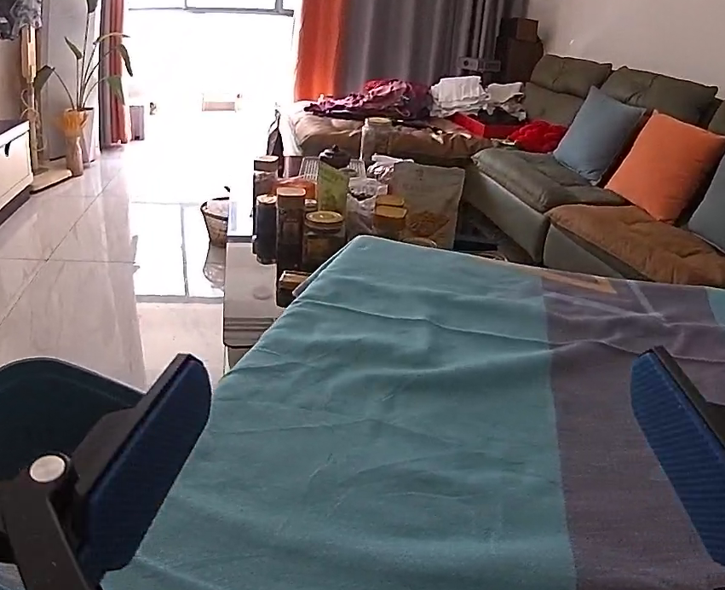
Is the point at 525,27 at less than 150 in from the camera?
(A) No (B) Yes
B
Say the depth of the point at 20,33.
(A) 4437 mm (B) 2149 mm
B
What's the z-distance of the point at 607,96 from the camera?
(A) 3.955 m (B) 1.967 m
B
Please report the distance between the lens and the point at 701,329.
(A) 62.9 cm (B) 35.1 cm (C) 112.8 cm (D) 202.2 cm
B
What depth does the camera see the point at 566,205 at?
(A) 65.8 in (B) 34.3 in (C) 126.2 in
A
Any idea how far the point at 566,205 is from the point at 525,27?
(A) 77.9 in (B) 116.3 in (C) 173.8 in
A
